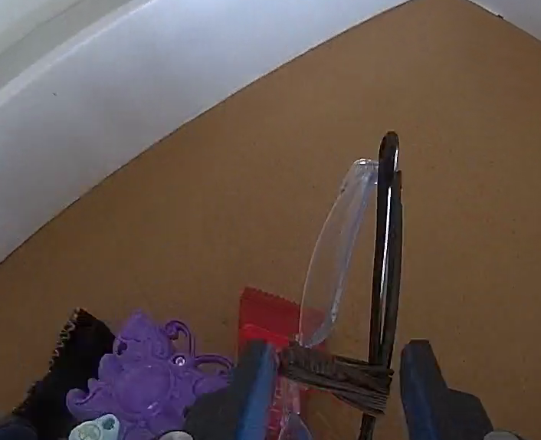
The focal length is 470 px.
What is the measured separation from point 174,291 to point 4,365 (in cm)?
11.8

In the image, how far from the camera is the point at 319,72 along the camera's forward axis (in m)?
0.300

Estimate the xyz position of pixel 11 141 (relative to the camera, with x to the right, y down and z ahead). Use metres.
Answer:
(-0.143, -0.043, 0.227)

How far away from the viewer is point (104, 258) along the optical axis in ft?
0.852

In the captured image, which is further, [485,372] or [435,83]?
[435,83]

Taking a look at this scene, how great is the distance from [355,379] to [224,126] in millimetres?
201

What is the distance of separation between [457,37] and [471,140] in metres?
0.095

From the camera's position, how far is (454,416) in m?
0.083

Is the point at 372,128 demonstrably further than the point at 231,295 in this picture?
Yes

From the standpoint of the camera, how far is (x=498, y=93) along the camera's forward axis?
264 millimetres

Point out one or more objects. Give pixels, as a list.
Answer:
- glasses (329,269)

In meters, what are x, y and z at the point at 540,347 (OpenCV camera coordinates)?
(0.121, 0.058, 0.182)

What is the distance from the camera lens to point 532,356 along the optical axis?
0.596ft

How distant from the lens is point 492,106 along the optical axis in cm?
25.9

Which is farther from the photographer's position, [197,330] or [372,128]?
[372,128]

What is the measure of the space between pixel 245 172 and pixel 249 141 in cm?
2.3

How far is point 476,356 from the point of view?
18.8 centimetres

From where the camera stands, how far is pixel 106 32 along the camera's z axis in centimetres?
21.9
